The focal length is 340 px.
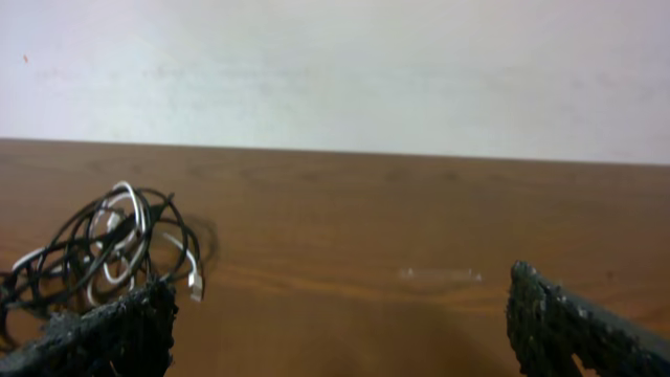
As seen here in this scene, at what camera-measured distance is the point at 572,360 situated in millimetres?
65

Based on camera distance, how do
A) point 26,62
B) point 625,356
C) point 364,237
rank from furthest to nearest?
1. point 26,62
2. point 364,237
3. point 625,356

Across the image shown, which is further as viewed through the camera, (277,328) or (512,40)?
(512,40)

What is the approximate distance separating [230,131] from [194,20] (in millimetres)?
193

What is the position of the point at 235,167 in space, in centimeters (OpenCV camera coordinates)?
(-16.5, -3.4, 57.8)

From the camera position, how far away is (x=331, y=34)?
1.759ft

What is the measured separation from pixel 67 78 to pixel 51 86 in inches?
1.78

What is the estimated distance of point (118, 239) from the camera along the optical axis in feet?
0.999

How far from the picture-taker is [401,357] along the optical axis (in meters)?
0.265

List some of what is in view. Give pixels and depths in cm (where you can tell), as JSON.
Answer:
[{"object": "cables", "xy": [106, 246]}, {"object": "pale wall", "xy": [335, 63], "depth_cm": 55.6}]

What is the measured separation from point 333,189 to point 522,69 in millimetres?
347

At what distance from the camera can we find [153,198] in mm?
496

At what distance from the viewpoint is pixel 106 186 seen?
53.2cm

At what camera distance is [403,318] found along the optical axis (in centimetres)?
29.7

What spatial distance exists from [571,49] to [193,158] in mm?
636

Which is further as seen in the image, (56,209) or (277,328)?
(56,209)

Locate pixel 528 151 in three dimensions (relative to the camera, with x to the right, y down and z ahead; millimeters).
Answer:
(334, -61, 575)

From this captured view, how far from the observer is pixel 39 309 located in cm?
28.4
